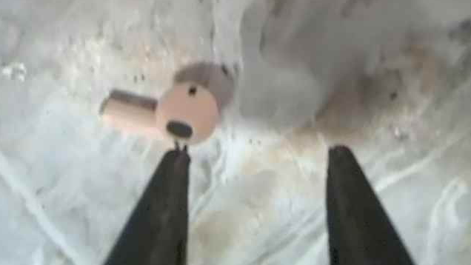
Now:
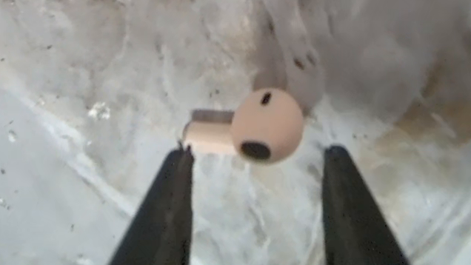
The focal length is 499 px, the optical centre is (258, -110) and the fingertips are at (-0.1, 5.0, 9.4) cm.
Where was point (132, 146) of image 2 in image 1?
[36, 112]
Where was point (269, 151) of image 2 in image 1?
[191, 132]
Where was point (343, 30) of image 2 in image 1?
[270, 50]
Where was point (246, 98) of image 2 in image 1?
[171, 88]
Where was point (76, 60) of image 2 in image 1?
[10, 16]
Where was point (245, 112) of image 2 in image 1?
[172, 99]
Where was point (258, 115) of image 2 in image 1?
[186, 104]
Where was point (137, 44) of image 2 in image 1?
[81, 17]
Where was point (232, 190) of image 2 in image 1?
[123, 171]
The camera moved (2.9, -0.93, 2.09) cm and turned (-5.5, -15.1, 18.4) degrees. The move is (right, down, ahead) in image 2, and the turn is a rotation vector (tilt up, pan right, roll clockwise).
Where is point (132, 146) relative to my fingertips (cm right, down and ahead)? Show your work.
Match in image 1: (36, 112)
Lens distortion: small
Corrected for the turn = (36, 112) rotated by (5.5, 15.1, -18.4) degrees = (248, 79)
Disparity in x = 248 − 132 = 116 px
Pixels from centre = 248 − 258 = -10 px
Depth = (focal length × move right − pixels from centre × move ahead) ÷ disparity = (499 × 2.9 − (-10) × 2.09) ÷ 116 = (1447.1 − (-20.9)) ÷ 116 = 1468 ÷ 116 = 12.7 cm
Right of the camera ≈ -3.2 cm
Down from the camera ≈ 6.1 cm
Offset = (right, down, depth) − fingertips = (-3.2, 6.1, 12.7) − (-0.1, 5.0, 9.4) = (-3.1, 1.1, 3.3) cm
If I closed now, would that point be between the fingertips? no
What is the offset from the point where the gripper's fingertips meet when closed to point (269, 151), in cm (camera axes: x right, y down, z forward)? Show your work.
Match in image 1: (191, 132)
Lens distortion: small
Corrected for the turn = (191, 132) rotated by (5.5, 15.1, -18.4) degrees = (392, 67)
Disparity in x = 392 − 269 = 123 px
Pixels from centre = 392 − 258 = 134 px
Depth = (focal length × move right − pixels from centre × move ahead) ÷ disparity = (499 × 2.9 − 134 × 2.09) ÷ 123 = (1447.1 − 280.06) ÷ 123 = 1167.04 ÷ 123 = 9.5 cm
Right of the camera ≈ 0.2 cm
Down from the camera ≈ 4.7 cm
Offset = (right, down, depth) − fingertips = (0.2, 4.7, 9.5) − (-0.1, 5.0, 9.4) = (0.3, -0.3, 0.1) cm
If I closed now, would that point be between the fingertips? yes
